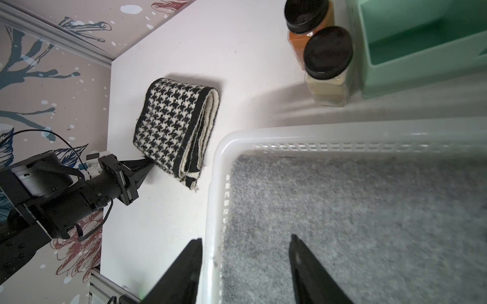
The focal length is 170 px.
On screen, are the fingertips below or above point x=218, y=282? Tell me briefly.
In the picture, the fingertips are above point x=218, y=282.
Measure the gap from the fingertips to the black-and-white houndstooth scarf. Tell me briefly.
Estimated at 31.8 cm.
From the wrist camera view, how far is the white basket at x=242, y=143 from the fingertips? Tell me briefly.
That's about 11.9 cm.
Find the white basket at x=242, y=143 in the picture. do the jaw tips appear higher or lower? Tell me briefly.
The jaw tips are lower in the picture.
